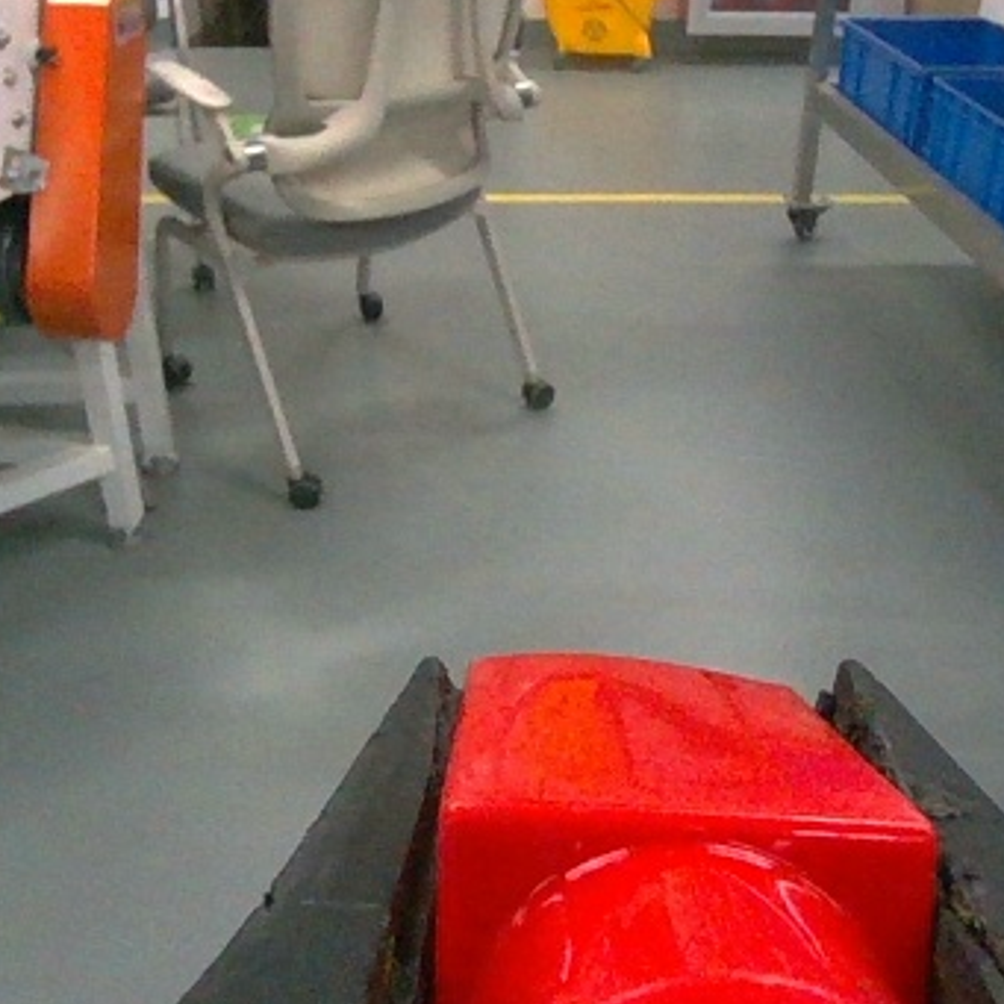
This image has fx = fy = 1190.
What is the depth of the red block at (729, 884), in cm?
7.7
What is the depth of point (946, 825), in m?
0.078
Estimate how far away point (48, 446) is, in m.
1.745
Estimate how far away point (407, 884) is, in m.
0.073
